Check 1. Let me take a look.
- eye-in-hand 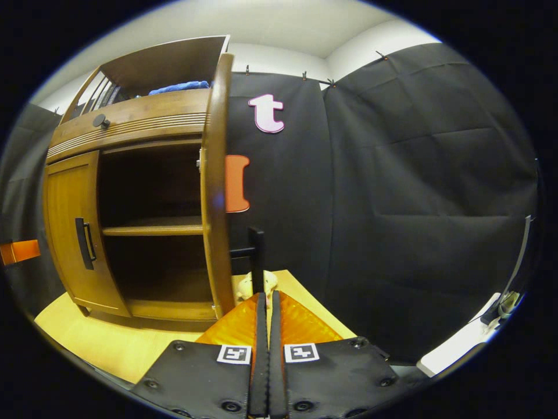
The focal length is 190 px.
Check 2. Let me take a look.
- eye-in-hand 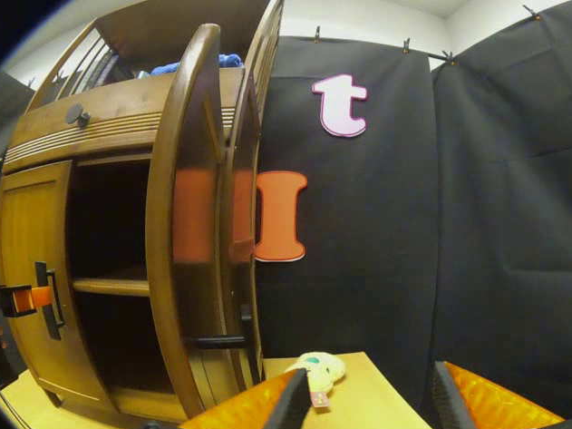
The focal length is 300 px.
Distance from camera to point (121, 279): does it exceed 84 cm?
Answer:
No.
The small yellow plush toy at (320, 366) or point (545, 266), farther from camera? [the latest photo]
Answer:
The small yellow plush toy at (320, 366).
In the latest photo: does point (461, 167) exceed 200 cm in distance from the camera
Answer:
No.
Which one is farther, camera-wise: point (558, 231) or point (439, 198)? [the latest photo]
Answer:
Point (439, 198).
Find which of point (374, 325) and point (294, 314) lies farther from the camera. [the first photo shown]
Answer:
Point (374, 325).
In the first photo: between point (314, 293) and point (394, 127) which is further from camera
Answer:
Point (314, 293).
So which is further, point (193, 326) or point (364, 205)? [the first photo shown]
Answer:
Point (364, 205).
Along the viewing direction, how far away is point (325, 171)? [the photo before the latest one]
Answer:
About 103.4 cm.
